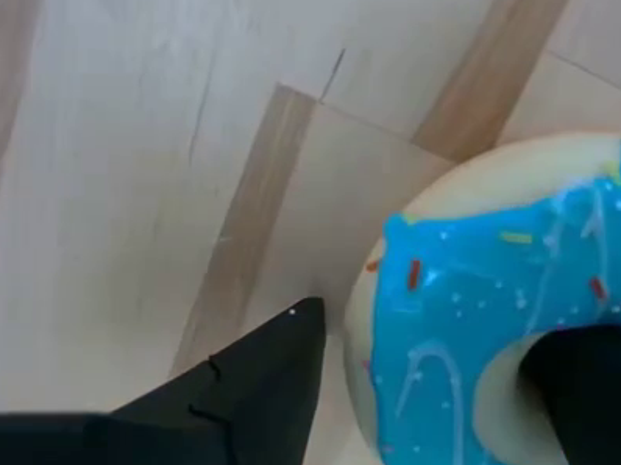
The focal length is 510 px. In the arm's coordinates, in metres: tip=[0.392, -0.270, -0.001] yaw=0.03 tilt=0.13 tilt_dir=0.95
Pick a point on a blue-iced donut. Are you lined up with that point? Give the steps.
Blue-iced donut: pixel (598, 242)
Where the gripper would land: (432, 322)
Offset right in the picture ≈ 0.022 m
Offset up in the picture ≈ 0.024 m
Picture right, in the arm's axes = (cos(yaw), sin(yaw)) = (cos(0.03), sin(0.03)) = (1.000, 0.030)
Picture up, in the arm's axes = (-sin(yaw), cos(yaw)) = (-0.030, 1.000)
Move = offset right × picture right + offset up × picture up = 0.022 × (1.000, 0.030) + 0.024 × (-0.030, 1.000) = (0.021, 0.025) m
Goal = tip + move = (0.392, -0.270) + (0.021, 0.025) = (0.413, -0.245) m
Distance to move = √(0.021² + 0.025²) = 0.033 m
Lined up (within 0.02 m)? 0.033 ≥ 0.02, so no
